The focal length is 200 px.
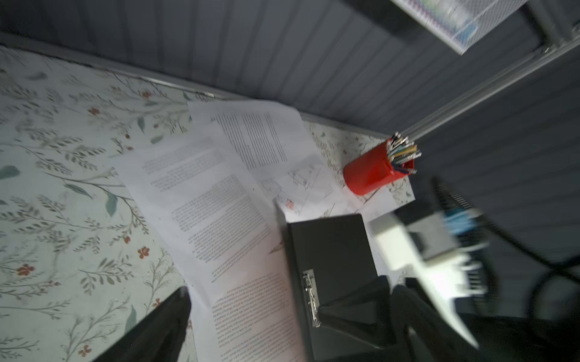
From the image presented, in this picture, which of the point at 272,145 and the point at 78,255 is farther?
the point at 272,145

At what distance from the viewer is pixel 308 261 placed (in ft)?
1.518

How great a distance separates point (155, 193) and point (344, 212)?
1.463 ft

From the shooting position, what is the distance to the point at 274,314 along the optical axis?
391mm

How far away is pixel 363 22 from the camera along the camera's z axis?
424 mm

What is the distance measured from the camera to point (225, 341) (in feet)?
1.113

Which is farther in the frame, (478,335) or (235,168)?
(235,168)

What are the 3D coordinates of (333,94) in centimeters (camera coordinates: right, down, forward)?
(13.0, -24.1, 60.6)

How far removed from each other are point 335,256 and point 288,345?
20.2cm

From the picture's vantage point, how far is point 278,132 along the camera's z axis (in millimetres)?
547

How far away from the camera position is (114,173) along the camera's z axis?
1.145 ft

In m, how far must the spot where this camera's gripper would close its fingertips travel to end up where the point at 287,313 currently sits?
0.364

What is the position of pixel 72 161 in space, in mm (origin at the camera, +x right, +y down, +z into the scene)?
(-352, -29, 328)

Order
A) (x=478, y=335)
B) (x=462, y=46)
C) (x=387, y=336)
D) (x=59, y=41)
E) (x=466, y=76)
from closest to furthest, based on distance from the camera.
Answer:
(x=478, y=335)
(x=387, y=336)
(x=462, y=46)
(x=59, y=41)
(x=466, y=76)

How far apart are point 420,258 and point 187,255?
354 mm

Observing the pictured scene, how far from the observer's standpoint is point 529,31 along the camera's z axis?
49.0 cm

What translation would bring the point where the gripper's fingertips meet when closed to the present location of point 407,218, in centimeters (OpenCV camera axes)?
(8.2, -2.6, 4.7)

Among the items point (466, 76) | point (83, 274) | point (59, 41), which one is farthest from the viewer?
point (466, 76)

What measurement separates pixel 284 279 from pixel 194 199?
0.775 feet

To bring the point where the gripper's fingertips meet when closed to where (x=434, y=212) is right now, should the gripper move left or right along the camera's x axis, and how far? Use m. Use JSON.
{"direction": "right", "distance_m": 0.098}

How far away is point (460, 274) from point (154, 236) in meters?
0.409

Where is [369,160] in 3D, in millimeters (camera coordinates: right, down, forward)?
(209, -52, 537)

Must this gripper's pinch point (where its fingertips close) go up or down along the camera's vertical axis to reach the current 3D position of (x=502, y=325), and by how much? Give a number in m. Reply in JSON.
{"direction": "down", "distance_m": 0.049}

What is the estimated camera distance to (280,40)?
43.9 cm

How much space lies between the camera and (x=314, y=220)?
1.666 feet

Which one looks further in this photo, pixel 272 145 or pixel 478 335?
pixel 272 145

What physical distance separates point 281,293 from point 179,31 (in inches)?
20.63
